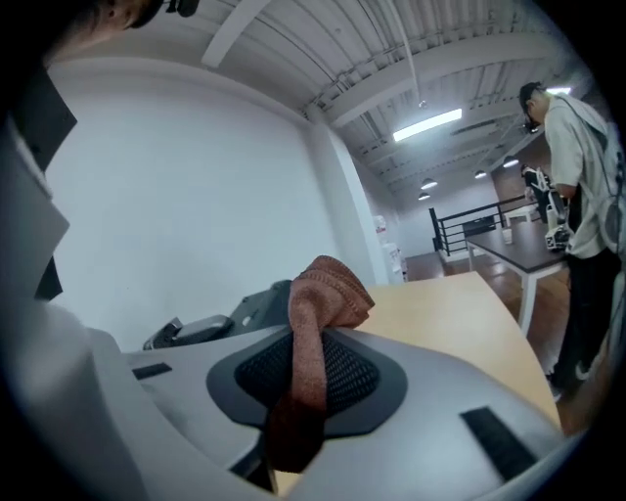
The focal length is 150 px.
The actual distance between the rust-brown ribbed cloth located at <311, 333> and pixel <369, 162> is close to 400 centimeters.
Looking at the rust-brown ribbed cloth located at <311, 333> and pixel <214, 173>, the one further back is pixel <214, 173>.
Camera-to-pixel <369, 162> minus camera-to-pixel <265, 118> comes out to 207 centimeters.
